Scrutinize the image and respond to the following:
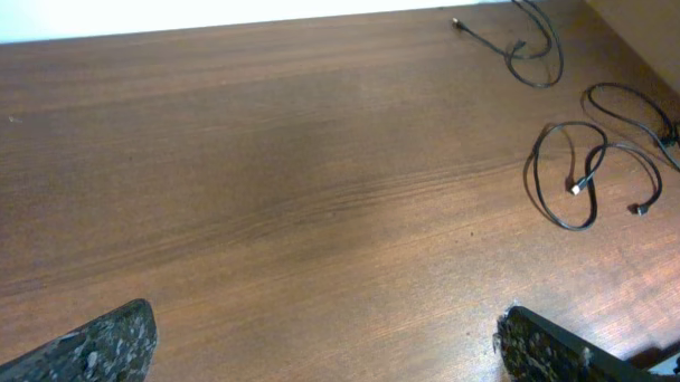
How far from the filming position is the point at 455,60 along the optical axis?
2.396 feet

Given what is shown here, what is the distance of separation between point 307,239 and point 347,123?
8.52 inches

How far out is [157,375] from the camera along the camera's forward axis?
1.249 ft

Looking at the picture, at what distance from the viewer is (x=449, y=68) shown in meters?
0.713

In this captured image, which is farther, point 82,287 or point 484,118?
point 484,118

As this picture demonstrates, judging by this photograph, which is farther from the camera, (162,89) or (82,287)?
(162,89)

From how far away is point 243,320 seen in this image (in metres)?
0.424

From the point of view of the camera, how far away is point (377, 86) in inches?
25.71

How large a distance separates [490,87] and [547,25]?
1.017 ft

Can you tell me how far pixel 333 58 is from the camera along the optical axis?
0.669 meters

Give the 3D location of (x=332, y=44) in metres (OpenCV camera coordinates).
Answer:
(-0.014, -0.277, 0.687)

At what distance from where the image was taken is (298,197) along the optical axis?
51.6 centimetres

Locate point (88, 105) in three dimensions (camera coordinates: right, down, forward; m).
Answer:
(-0.369, -0.126, 0.526)

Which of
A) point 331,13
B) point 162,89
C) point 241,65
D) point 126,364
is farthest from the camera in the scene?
point 331,13

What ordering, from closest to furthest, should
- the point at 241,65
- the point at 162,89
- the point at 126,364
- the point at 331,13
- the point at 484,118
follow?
the point at 126,364 < the point at 162,89 < the point at 241,65 < the point at 484,118 < the point at 331,13

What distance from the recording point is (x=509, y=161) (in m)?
0.623

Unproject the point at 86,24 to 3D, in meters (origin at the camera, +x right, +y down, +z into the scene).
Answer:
(-0.407, -0.269, 0.576)

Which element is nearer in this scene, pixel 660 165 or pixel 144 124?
pixel 144 124

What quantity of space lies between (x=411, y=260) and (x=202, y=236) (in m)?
0.279

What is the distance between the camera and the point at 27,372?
5.7 centimetres

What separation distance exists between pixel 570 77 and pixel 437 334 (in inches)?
25.30

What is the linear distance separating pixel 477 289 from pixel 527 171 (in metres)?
0.247

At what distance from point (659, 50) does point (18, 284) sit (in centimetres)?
124.8
